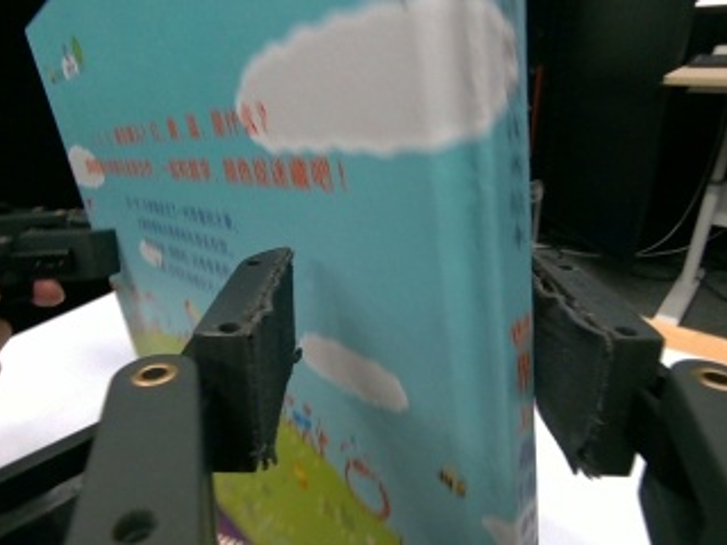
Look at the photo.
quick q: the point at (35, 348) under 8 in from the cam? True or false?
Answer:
False.
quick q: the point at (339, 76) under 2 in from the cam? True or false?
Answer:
False.
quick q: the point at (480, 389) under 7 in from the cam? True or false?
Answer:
True.
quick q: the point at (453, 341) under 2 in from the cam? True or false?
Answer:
False.
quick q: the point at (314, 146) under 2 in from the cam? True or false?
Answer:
False.
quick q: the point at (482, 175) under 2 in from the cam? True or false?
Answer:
False.
